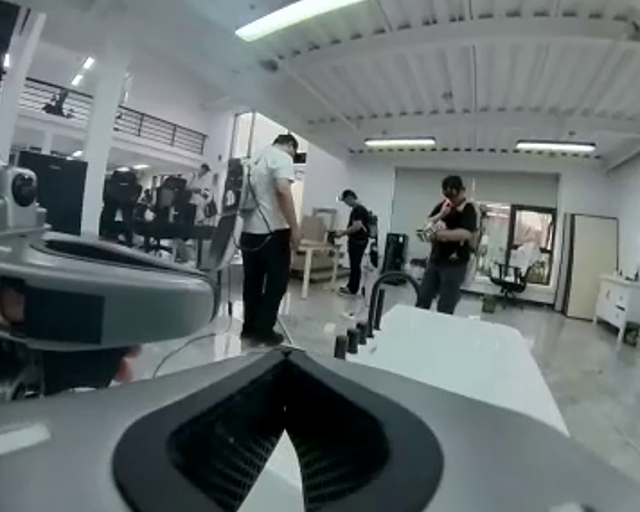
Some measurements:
Q: Give me the depth of point (126, 38).
A: 1.46 meters
Q: In the actual world, point (65, 203) is how far from point (480, 117)?
A: 4.03 meters
Q: Is point (362, 243) more remote from the camera than point (45, 162)? Return a boolean.
A: true
Q: Camera distance of point (268, 198)?
A: 1.61 meters
Q: Please tell me the depth of point (65, 203) as seen from the camera.
A: 1.01 meters
Q: Along the viewing direction, how far away is point (480, 117)?
A: 2.86 meters
Q: Point (268, 245) is how far from the camera?
A: 1.63 meters
